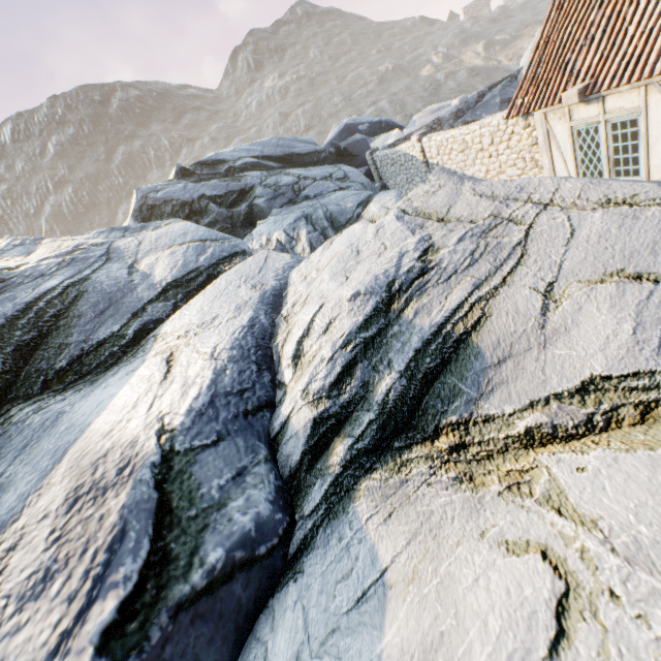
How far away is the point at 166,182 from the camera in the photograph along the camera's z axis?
56.5ft

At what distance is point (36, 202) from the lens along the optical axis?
68.5 meters

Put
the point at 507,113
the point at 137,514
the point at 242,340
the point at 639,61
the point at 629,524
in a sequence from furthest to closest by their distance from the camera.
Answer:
the point at 507,113 > the point at 639,61 > the point at 242,340 > the point at 137,514 > the point at 629,524

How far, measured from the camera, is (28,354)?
22.2 feet

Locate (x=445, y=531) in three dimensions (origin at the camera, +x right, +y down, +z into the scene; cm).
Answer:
(82, 142, 234)

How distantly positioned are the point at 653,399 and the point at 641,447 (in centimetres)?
37

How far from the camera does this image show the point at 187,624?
242 centimetres

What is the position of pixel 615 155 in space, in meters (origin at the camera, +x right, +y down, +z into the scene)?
(6.03, -3.71, 7.01)

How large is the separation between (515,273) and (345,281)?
1.98 m

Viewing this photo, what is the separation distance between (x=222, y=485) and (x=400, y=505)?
5.35 feet

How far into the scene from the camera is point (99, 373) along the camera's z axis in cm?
635

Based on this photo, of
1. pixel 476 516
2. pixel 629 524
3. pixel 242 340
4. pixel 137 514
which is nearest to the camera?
pixel 629 524

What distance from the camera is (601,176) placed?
7.50 metres

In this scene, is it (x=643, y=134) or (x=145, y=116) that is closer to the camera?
(x=643, y=134)

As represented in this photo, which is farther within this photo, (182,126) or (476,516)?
(182,126)

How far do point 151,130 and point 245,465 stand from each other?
9727 centimetres

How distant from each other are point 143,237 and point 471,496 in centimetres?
1179

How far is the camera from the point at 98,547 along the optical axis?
8.54 feet

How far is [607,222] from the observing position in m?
3.01

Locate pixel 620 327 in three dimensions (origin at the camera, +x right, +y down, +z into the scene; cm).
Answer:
(216, -2, 246)

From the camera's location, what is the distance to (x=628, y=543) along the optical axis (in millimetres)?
1747

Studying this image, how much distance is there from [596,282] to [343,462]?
2.70 m

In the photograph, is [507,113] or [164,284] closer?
[164,284]
